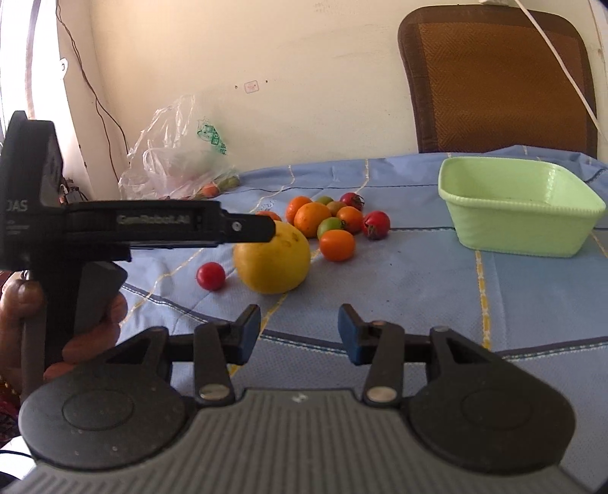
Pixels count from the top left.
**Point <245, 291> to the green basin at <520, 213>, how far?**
about 24.2cm

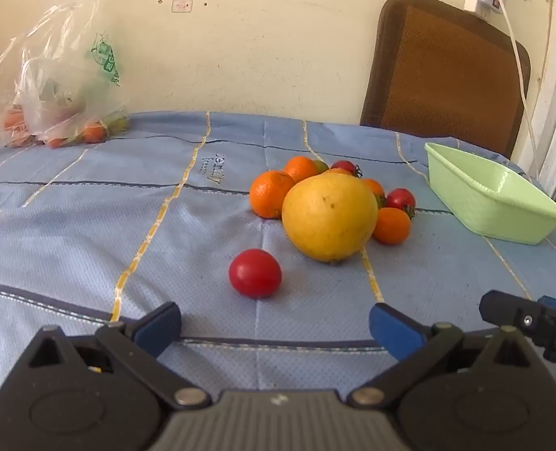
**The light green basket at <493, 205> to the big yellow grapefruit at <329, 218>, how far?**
about 19.0cm

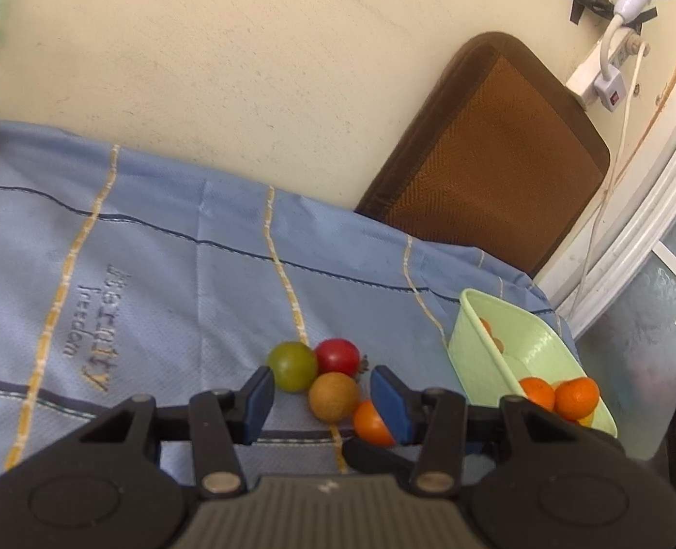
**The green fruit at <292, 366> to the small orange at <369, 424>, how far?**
about 5.0cm

